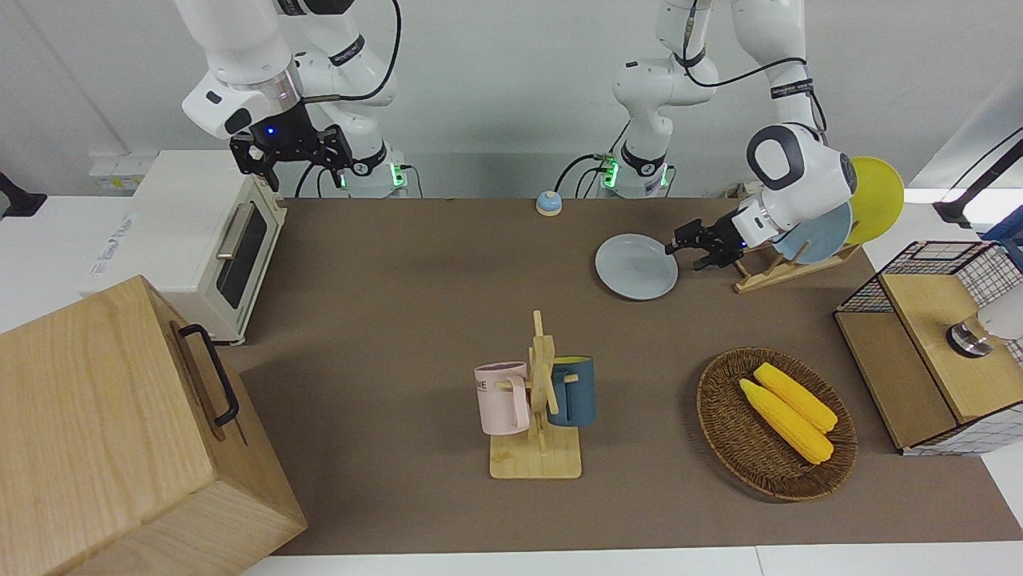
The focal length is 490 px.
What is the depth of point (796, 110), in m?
0.906
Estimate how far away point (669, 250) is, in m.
1.021
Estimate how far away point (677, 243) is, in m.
1.001
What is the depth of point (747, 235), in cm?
86.4
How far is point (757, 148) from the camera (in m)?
0.853
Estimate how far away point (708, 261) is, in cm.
104.9
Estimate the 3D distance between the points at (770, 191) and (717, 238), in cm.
13.5
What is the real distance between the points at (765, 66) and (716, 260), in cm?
37.4
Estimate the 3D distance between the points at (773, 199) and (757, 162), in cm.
7.1
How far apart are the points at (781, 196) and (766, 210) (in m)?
0.033
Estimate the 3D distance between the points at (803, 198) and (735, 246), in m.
0.150
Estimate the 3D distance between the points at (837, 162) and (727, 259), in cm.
28.7
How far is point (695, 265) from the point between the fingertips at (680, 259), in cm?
4.4
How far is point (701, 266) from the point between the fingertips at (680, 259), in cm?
4.8
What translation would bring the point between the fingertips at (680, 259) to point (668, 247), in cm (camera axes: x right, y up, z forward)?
-3.7, 2.3, -3.4
